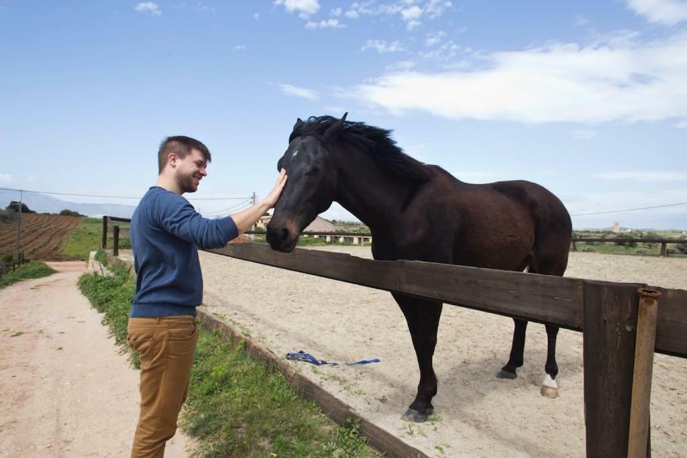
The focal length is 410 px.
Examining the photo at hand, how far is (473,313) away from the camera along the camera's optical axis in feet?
22.6

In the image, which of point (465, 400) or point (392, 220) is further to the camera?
point (465, 400)

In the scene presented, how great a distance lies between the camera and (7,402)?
386 cm

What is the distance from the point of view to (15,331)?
657 cm

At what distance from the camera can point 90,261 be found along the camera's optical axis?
15.6 metres

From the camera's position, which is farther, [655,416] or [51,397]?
[51,397]

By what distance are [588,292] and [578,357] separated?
3903 mm

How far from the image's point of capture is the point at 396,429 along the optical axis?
9.20 ft

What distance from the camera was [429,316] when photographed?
3.08m

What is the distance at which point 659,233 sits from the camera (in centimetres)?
5538

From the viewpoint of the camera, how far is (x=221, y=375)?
3773 mm

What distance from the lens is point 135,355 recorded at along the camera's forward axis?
4.97 m

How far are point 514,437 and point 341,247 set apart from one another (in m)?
16.0

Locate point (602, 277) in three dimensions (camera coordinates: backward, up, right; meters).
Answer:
(-10.02, -1.18, 6.30)

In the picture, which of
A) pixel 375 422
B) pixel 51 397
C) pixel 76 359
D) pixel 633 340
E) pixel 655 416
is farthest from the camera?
pixel 76 359

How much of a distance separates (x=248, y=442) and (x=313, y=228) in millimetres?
35933

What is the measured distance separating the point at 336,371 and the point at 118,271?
8.71m

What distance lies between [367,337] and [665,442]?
10.4 ft

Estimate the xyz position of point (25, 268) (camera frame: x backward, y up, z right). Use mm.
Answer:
(-16219, -1559, -12541)

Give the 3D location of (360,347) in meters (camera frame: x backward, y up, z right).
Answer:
(-5.01, -1.44, 0.21)

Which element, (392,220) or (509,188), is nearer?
(392,220)

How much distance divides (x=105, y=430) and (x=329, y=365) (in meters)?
2.00

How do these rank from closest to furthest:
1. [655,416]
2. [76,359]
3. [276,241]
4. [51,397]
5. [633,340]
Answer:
[633,340] → [276,241] → [655,416] → [51,397] → [76,359]
